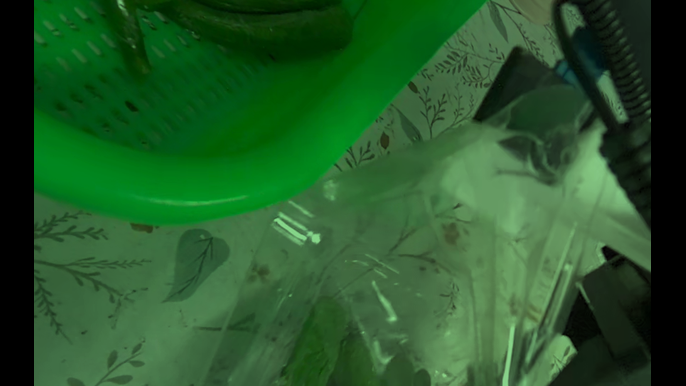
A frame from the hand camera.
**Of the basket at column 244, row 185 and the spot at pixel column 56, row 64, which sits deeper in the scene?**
The spot at pixel column 56, row 64.

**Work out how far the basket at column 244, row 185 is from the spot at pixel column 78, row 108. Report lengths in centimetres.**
11.5 centimeters.

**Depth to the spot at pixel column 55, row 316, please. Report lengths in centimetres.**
20.3 centimeters.

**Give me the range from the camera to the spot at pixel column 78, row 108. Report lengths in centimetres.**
23.1 centimeters.

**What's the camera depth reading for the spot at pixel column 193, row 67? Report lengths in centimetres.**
26.0 centimeters.

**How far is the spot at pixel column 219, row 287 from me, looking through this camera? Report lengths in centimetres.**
23.2 centimeters.

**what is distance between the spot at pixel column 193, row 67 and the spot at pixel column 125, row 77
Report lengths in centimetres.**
2.9 centimeters.

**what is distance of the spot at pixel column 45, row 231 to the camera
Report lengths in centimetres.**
21.2 centimeters.

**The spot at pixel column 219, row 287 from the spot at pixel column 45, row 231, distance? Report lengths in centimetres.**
6.1 centimeters.

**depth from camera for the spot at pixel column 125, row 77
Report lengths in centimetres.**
24.4 centimeters.

